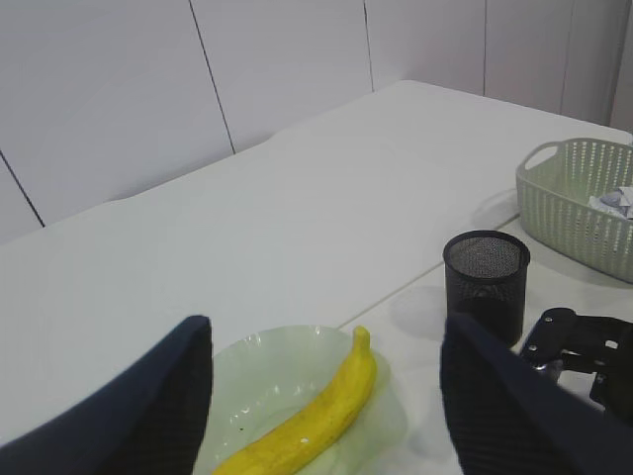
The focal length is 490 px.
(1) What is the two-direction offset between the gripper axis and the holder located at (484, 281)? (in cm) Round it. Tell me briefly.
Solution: It's 16 centimeters right and 15 centimeters down.
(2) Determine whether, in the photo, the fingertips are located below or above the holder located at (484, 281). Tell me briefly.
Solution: In the photo, the fingertips are below the holder located at (484, 281).
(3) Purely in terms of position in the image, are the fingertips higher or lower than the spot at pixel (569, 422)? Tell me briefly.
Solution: In the image, the fingertips appear higher than the spot at pixel (569, 422).
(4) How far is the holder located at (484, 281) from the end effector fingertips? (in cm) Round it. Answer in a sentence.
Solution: The gap between the jaw tips and the holder is about 39 centimeters.
